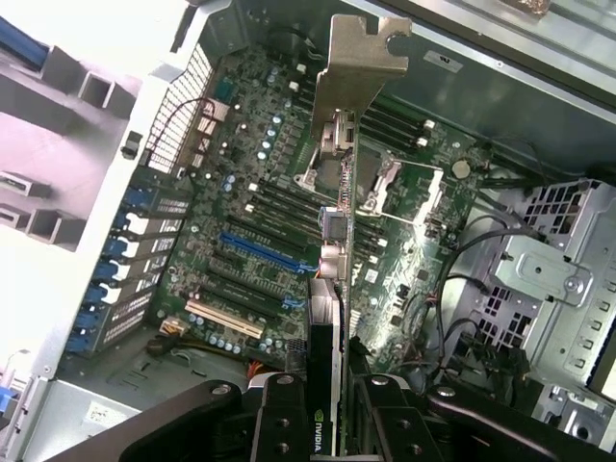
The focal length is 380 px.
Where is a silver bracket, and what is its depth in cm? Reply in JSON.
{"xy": [533, 269], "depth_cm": 33.9}
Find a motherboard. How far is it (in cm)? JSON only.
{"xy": [246, 252], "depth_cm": 41.1}
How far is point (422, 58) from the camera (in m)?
0.307
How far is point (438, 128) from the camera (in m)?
0.413
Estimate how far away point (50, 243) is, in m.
0.383
